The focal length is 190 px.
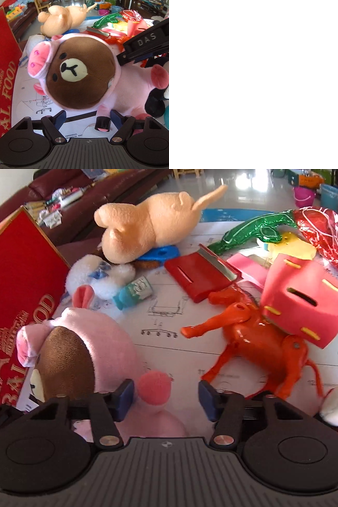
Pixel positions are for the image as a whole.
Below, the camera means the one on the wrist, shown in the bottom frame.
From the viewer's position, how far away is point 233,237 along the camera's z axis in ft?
0.93

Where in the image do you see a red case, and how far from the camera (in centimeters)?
(198, 275), 27.7 centimeters

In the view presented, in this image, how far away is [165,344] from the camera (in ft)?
0.82

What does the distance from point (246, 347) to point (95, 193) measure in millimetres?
1622

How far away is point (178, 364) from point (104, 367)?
12.5cm

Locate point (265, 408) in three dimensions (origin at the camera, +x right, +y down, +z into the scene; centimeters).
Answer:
(4.2, 3.1, 7.3)

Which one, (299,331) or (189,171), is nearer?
(299,331)

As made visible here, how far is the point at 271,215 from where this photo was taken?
24.5 cm

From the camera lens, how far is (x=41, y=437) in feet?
0.16

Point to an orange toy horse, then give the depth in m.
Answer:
[252,341], 0.169 m

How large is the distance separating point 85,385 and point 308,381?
0.22m

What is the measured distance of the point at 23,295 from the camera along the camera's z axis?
0.866ft

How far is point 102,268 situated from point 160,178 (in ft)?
7.07

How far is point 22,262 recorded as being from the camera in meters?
0.25

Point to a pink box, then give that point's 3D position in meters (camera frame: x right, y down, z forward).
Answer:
(304, 299), at (0.121, -0.034, 0.140)

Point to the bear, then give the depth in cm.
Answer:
(78, 356), 11.9 cm

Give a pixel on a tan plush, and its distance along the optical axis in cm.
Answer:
[146,224], 25.3 cm

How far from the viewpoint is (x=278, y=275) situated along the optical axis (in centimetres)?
16.6

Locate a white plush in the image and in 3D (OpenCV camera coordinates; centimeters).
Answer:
[99,275], at (-11.1, -9.9, 28.8)

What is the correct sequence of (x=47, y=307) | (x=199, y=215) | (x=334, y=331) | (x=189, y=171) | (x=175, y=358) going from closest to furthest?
(x=334, y=331) → (x=175, y=358) → (x=199, y=215) → (x=47, y=307) → (x=189, y=171)

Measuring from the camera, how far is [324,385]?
0.546 ft

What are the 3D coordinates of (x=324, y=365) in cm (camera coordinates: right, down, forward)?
(18.5, 3.3, 17.7)

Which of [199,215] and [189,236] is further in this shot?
[189,236]
